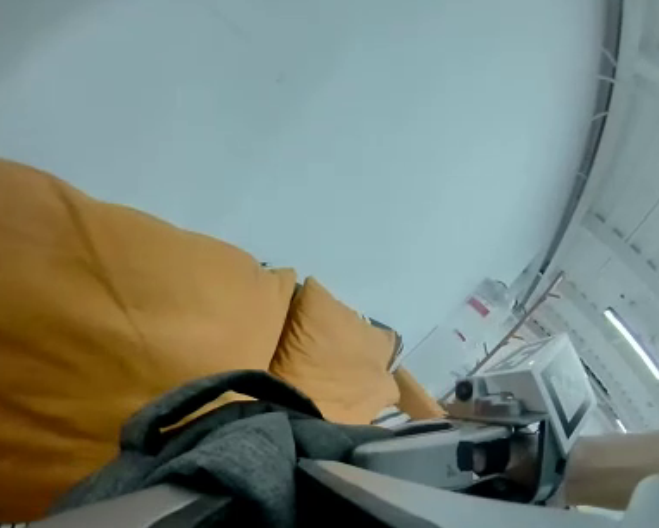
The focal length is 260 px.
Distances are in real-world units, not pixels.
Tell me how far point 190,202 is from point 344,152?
11.84 inches

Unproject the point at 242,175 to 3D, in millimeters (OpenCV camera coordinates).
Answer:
(-140, -154, 427)

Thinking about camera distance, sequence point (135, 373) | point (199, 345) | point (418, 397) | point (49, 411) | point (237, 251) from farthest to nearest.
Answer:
1. point (418, 397)
2. point (237, 251)
3. point (199, 345)
4. point (135, 373)
5. point (49, 411)

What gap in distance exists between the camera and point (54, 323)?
0.141m

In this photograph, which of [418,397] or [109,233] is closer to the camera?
[109,233]

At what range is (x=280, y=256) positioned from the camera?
573 millimetres

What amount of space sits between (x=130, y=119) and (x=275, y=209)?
284 millimetres

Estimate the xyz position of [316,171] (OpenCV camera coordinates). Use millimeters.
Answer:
(-22, -176, 505)

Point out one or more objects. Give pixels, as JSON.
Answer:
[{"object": "backpack", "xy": [230, 447]}]

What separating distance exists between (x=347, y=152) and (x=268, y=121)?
178 mm

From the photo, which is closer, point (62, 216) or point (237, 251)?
point (62, 216)

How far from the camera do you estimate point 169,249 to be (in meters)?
0.249

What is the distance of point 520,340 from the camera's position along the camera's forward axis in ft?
5.479

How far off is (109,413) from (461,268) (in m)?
1.529

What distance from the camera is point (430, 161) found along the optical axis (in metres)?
0.701

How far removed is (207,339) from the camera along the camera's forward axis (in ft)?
0.886

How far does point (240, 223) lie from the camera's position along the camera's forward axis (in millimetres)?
475

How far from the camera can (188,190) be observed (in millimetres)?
386
